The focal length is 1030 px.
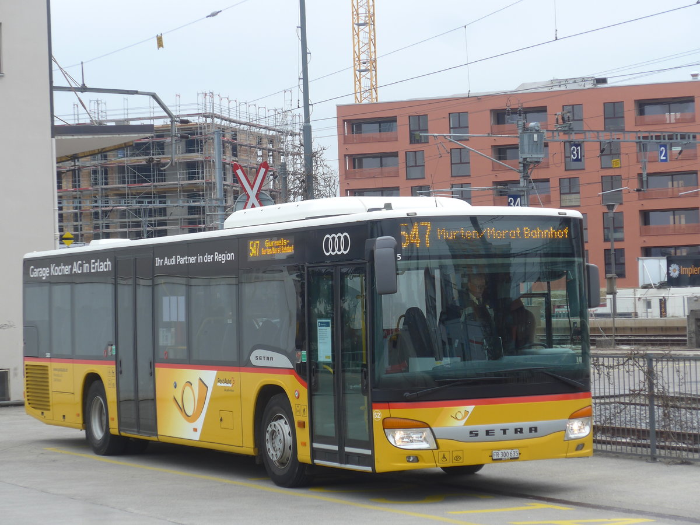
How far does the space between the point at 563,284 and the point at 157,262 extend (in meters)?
5.72

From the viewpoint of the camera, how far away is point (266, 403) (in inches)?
447

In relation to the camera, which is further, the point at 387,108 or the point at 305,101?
the point at 387,108

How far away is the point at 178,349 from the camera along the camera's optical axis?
12922mm

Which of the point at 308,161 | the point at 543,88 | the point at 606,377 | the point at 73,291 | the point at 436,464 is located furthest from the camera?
the point at 543,88

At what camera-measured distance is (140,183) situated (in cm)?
7669

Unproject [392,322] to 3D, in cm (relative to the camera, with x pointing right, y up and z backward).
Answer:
(40, -57, -962)

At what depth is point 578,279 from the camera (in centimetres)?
1034

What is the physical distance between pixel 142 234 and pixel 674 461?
208 feet

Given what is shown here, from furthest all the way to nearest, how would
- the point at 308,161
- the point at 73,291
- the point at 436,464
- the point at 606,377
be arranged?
1. the point at 308,161
2. the point at 73,291
3. the point at 606,377
4. the point at 436,464

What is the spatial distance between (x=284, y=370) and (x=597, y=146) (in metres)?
61.4

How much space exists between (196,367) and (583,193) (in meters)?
61.3

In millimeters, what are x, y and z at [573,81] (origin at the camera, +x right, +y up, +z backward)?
(15712, 12722, -72125)

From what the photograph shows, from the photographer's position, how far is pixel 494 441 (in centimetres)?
966

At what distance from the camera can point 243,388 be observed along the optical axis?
11.6m

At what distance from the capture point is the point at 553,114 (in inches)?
2736

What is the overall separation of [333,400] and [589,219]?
2507 inches

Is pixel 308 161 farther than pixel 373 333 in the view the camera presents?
Yes

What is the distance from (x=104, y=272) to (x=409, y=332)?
261 inches

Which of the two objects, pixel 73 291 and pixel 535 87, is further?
pixel 535 87

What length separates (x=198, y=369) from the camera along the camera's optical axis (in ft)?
40.9

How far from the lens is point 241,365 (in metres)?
11.6

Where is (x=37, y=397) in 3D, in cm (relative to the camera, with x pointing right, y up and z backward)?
(-502, -217, -1648)
